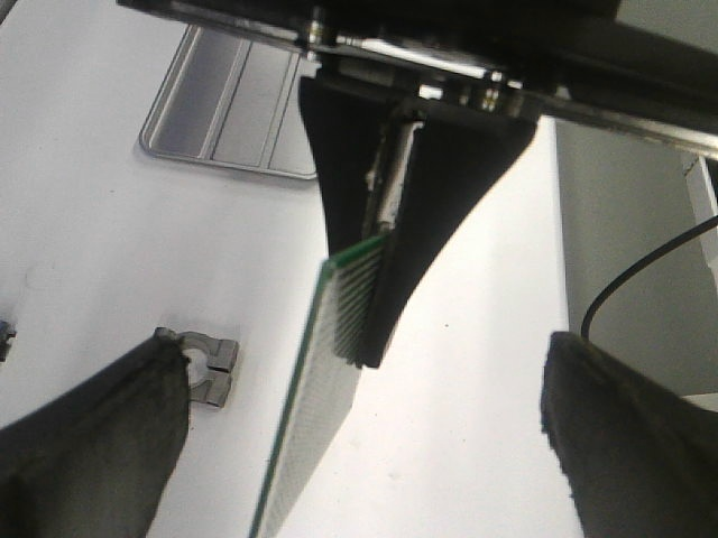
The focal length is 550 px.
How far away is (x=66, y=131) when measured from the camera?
42.3 centimetres

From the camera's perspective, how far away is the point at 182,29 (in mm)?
487

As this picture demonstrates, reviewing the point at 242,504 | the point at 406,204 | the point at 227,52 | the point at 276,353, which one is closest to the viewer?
the point at 406,204

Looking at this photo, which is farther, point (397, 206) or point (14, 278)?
point (14, 278)

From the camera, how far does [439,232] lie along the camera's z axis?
118mm

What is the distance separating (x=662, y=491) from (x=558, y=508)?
0.906ft

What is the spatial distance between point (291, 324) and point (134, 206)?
14.5 centimetres

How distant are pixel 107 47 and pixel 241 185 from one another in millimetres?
186

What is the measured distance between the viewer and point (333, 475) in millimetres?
316

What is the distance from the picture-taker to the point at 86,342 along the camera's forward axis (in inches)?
13.56

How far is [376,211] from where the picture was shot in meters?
0.122

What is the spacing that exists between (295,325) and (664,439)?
0.297m

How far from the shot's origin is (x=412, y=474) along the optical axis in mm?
319

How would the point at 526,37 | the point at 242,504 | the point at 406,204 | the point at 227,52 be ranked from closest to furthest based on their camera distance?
the point at 526,37, the point at 406,204, the point at 242,504, the point at 227,52

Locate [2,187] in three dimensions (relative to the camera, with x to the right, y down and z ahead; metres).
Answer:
(-0.254, -0.040, 0.395)

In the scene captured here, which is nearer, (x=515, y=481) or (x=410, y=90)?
(x=410, y=90)

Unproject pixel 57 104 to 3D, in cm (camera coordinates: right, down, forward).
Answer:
(-23.7, -10.9, 43.6)

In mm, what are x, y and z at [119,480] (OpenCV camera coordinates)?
(-36, 36, 84)

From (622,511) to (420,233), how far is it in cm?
6.2

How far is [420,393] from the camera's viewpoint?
0.342 m

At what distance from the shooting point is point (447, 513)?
0.310 metres

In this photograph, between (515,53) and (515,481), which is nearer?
(515,53)

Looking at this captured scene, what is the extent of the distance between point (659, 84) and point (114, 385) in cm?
10.5
